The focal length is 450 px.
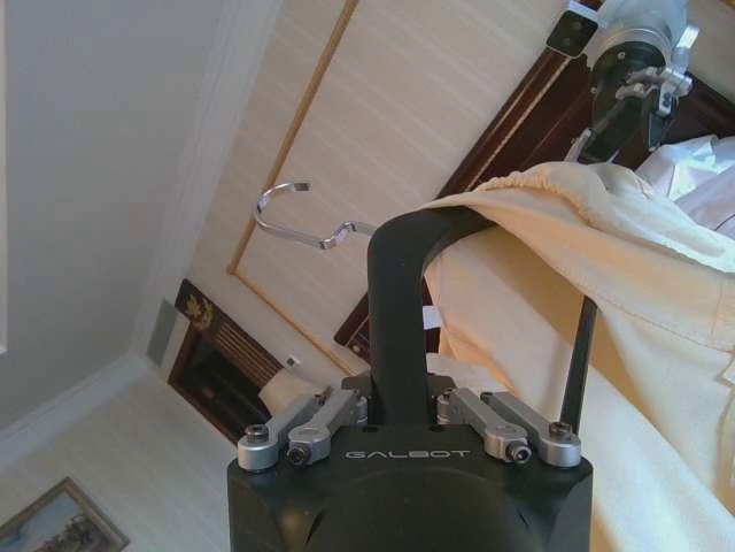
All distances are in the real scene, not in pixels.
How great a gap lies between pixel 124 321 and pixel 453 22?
3015mm

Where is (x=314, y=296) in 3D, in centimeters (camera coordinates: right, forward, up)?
(-32.5, 266.5, -8.2)

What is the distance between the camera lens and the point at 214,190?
2.682 meters

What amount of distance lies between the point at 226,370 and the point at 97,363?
98.8 cm

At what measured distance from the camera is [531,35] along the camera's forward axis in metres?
1.668

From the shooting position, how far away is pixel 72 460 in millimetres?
3161

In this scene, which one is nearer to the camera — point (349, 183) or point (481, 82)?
point (481, 82)

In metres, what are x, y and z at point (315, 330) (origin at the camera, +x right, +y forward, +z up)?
(-0.331, 2.775, -0.296)

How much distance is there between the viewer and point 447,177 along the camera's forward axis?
79.71 inches

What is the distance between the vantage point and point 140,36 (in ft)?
6.132

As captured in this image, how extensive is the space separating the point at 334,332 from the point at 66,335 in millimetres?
1746

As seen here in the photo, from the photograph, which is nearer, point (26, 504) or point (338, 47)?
point (338, 47)

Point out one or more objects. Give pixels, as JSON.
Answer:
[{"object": "clothes", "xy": [575, 288]}, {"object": "black hanger", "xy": [396, 311]}]

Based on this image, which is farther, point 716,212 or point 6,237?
point 6,237

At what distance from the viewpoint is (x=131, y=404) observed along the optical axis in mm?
3608

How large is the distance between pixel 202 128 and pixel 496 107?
161.6 cm

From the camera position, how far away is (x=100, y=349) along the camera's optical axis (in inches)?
133.12

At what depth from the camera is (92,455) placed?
3237 millimetres
